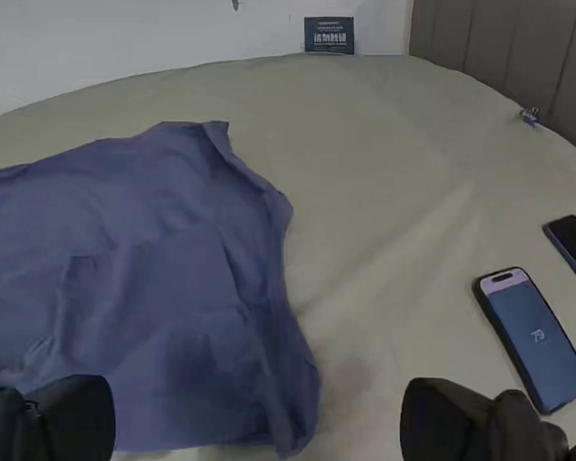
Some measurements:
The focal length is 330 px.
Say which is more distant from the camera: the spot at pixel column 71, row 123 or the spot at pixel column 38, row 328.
The spot at pixel column 71, row 123
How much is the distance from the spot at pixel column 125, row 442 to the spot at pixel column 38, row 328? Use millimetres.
Roughly 147 millimetres
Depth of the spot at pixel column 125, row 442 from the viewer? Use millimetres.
Roughly 181 millimetres
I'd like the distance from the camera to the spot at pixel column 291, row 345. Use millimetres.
Roughly 242 millimetres
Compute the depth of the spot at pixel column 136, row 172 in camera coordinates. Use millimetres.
Roughly 397 millimetres
